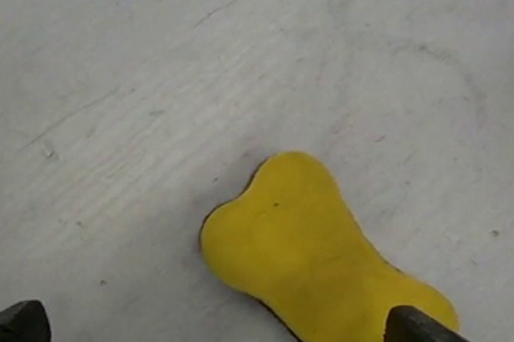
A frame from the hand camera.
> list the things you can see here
yellow bone-shaped object, pale scuffed surface, dark gripper tips
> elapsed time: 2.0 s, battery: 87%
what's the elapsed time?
2.0 s
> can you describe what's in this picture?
a yellow bone-shaped object lies on a scuffed, pale grey surface, with two dark gripper tips poking in at the bottom edge.
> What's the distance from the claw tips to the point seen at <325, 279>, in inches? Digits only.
1.3
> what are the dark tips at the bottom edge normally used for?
gripping and picking things up
